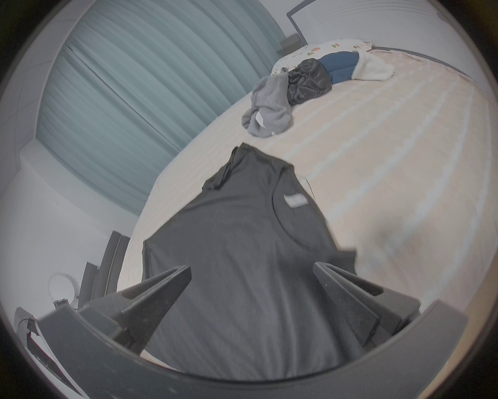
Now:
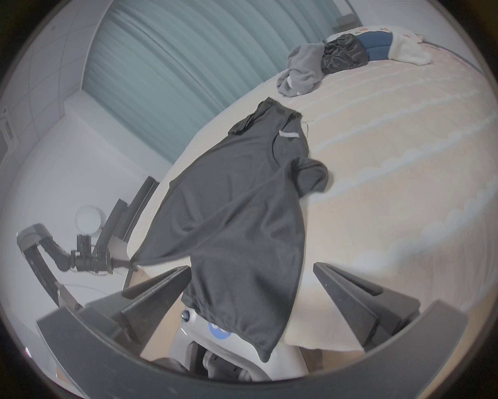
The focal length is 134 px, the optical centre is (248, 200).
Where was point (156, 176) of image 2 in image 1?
[121, 230]
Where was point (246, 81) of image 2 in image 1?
[199, 116]
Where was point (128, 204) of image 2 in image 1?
[98, 266]
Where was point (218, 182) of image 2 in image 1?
[217, 263]
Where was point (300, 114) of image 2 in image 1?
[291, 165]
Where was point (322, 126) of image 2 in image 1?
[325, 182]
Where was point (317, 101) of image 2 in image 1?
[302, 144]
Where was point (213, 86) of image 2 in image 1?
[166, 125]
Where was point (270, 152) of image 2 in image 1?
[277, 223]
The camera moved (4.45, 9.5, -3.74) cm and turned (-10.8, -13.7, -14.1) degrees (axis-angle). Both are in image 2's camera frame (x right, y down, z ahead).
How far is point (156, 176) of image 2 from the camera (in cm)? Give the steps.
Same point in image 1: (121, 230)
Lens distortion: too large to triangulate
Depth by eye ≈ 213.8 cm
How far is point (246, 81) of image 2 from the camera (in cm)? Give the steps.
Same point in image 1: (199, 116)
Lens distortion: too large to triangulate
Depth by eye ≈ 119.6 cm
